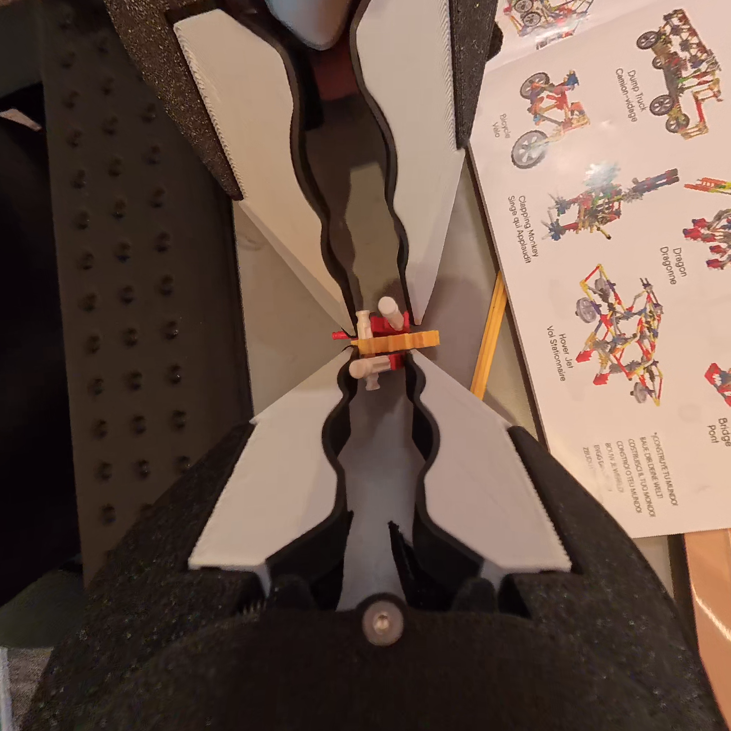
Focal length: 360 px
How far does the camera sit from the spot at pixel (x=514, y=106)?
about 0.149 m

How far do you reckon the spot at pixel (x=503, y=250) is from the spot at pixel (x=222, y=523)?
about 0.135 m

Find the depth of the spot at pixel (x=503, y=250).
about 0.145 m

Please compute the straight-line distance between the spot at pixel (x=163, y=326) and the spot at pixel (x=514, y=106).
about 0.181 m

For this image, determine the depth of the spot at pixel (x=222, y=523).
about 0.069 m

